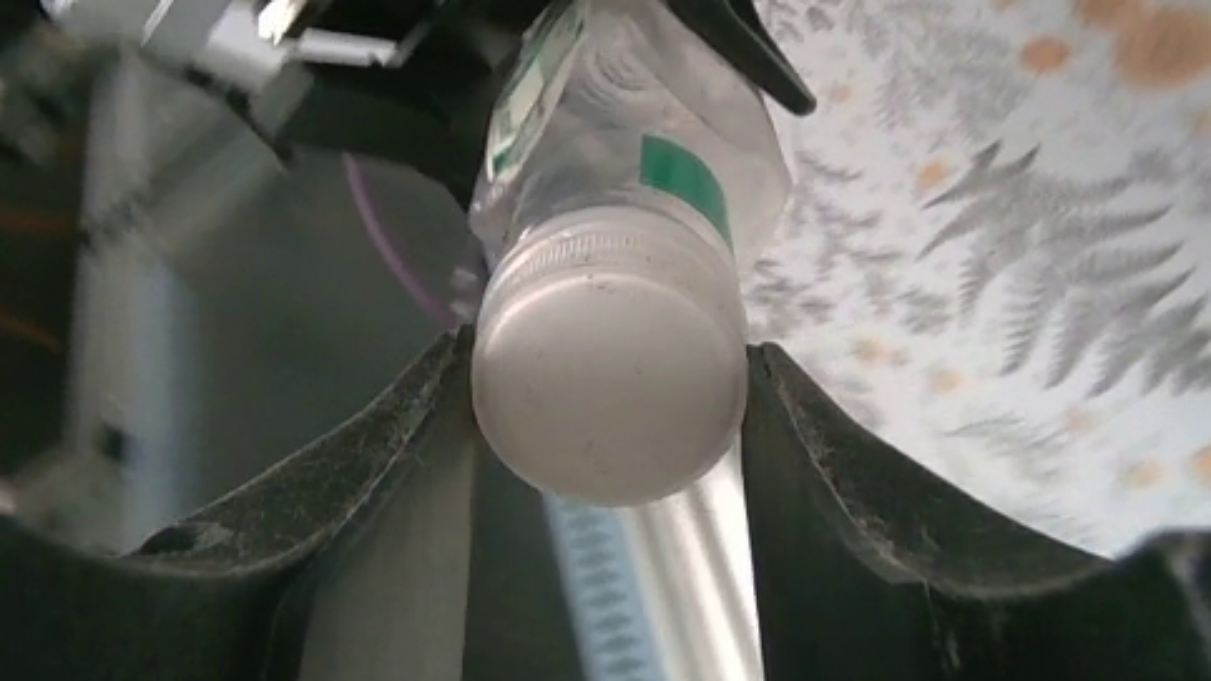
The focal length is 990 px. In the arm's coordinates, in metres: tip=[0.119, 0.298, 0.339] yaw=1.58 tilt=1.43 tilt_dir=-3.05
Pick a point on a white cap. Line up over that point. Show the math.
White cap: at (604, 358)
Spot straight below the gripper: (616, 356)
Gap right in the image ≈ 0.008 m
Gap up in the image ≈ -0.008 m
Image right, in the arm's axes = (cos(yaw), sin(yaw)) = (cos(1.58), sin(1.58)) = (-0.009, 1.000)
Image up, in the arm's axes = (-sin(yaw), cos(yaw)) = (-1.000, -0.009)
Move = gap right * image right + gap up * image up = 0.008 * (-0.009, 1.000) + (-0.008) * (-1.000, -0.009) = (0.008, 0.008) m
Target = tip + move = (0.119, 0.298) + (0.008, 0.008) = (0.127, 0.306) m
Length of the move = sqrt(0.008^2 + 0.008^2) = 0.011 m
Already lined up (within 0.02 m)? 0.011 < 0.02, so yes
